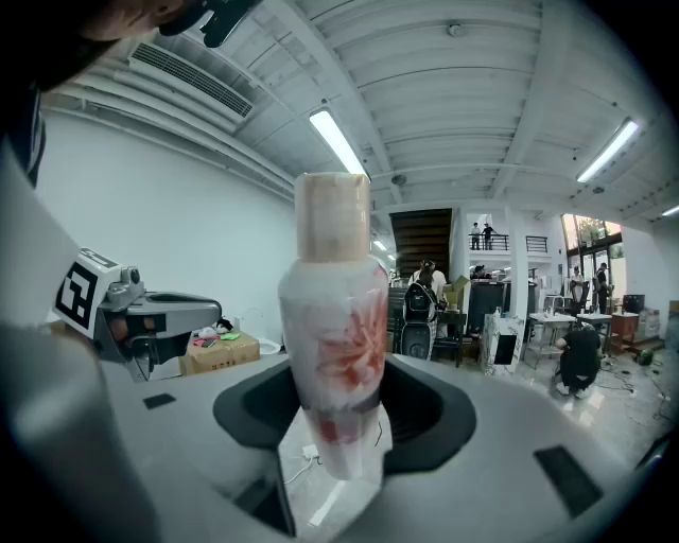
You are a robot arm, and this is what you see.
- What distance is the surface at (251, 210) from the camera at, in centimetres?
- 209.4 cm
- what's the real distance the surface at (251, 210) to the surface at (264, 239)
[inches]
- 18.7 in
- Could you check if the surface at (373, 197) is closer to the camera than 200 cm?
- no
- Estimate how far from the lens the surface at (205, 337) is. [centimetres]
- 111.8 cm
